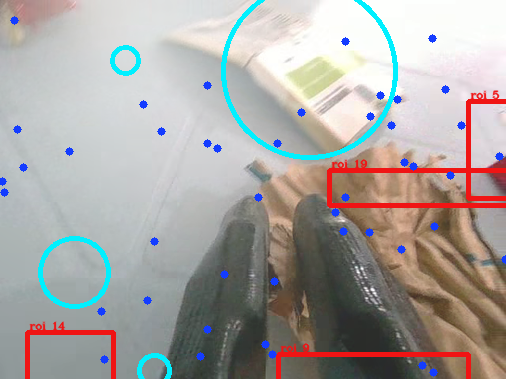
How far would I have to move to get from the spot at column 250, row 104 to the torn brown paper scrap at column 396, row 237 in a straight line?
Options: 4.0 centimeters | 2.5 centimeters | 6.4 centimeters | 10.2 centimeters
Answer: 10.2 centimeters
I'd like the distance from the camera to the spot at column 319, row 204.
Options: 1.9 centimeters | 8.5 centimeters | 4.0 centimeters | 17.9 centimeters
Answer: 8.5 centimeters
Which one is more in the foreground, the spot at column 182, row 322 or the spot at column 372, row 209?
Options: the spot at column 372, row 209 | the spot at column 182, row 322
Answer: the spot at column 182, row 322
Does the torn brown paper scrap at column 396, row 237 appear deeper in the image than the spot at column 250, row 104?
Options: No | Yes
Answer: No
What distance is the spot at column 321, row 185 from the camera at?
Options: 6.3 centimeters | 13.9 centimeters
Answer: 13.9 centimeters
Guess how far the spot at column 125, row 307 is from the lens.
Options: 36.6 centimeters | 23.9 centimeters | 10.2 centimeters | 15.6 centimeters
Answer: 10.2 centimeters
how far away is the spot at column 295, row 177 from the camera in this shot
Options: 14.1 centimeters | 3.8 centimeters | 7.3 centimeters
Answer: 14.1 centimeters
